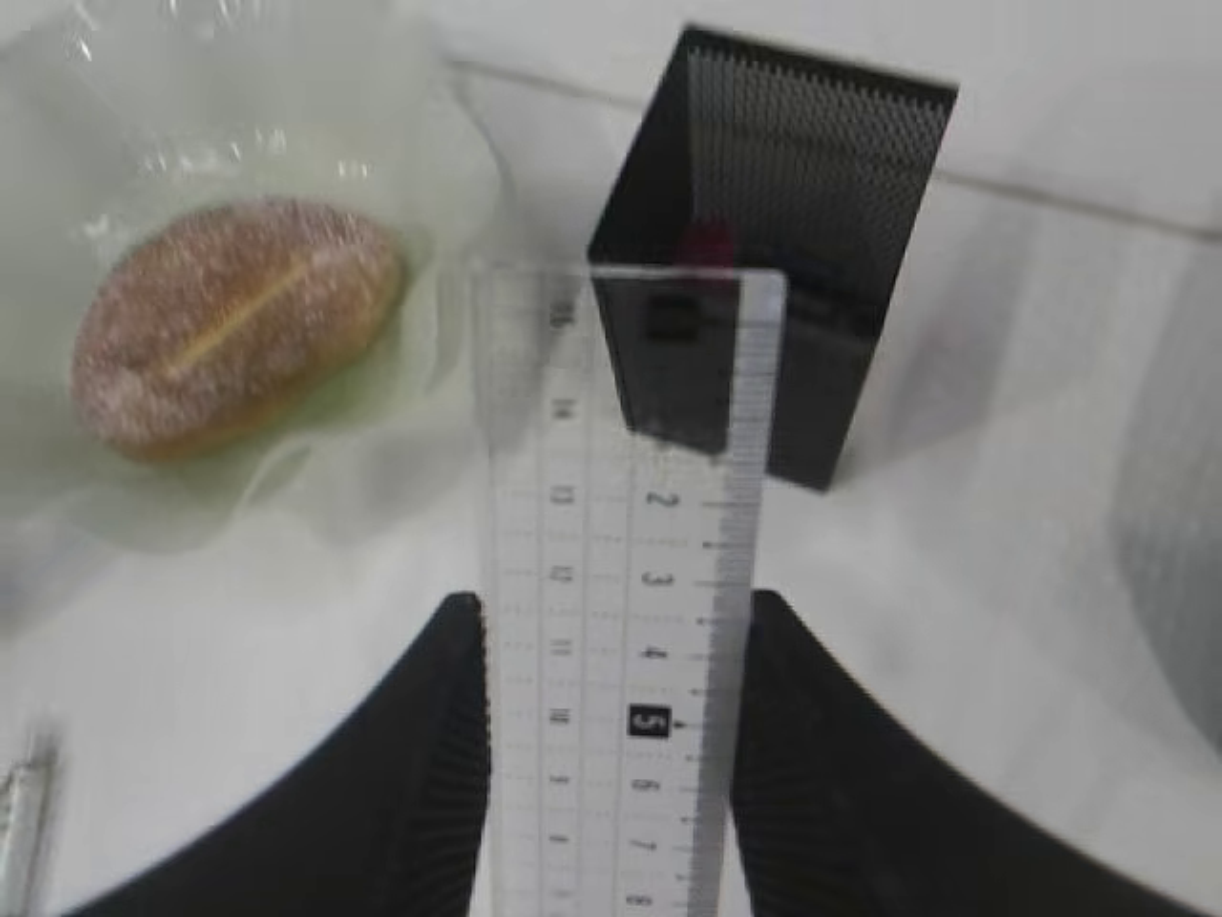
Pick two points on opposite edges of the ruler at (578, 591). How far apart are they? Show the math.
Actual size ≈ 2.9 cm
Opposite edges: (485, 591), (749, 591)
Apparent size = 749 - 485 = 264 px
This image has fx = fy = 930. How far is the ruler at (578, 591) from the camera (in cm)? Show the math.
Distance = focal length * actual size / apparent size = 930 * 2.9 / 264 = 10.2 cm
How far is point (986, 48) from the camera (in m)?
0.36
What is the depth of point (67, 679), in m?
0.31
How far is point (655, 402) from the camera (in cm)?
9.2
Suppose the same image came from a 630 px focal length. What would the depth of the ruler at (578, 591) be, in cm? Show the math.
Distance = focal length * actual size / apparent size = 630 * 2.9 / 264 = 6.9 cm
